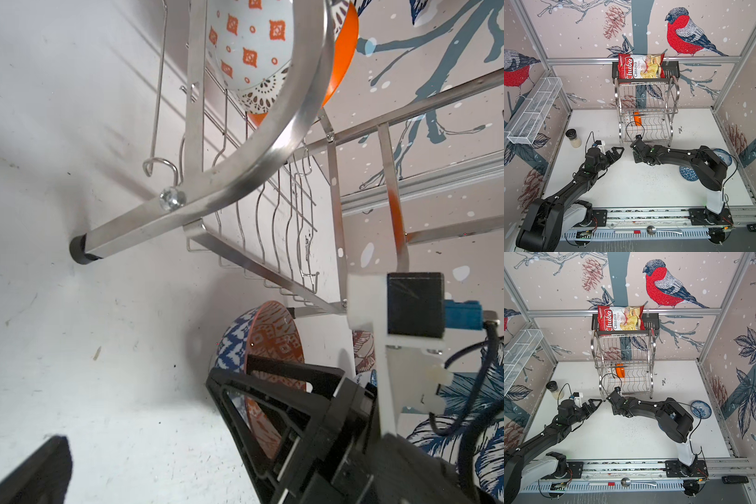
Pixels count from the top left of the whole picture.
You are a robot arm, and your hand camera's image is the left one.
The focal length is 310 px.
[request] Figure out whether the silver dish rack at (277, 139) lies left or right of the hand.
[reply] right
[request] Quick sanity check: is the plain orange bowl at (347, 47) closer than 50 centimetres to the end effector tips? Write 1 for yes and 0 for no.
[reply] 1
[request] Robot self-check: advance 4 centimetres in gripper direction; still short of the silver dish rack at (277, 139)? Write 1 for yes and 0 for no.
[reply] 1
[request] Where does the white bowl at (252, 43) sit laterally compared with the fingertips (centimetres)? Roughly is fine. Count right as positive.
[reply] +2
